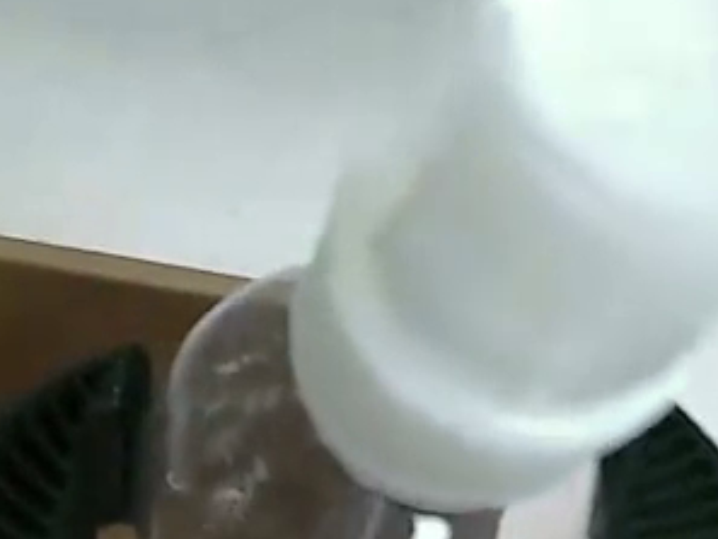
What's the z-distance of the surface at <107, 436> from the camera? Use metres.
About 0.115 metres

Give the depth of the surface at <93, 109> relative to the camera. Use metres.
About 0.239 metres

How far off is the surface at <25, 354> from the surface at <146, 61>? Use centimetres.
About 9.5 centimetres

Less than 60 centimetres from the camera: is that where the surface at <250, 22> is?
Yes

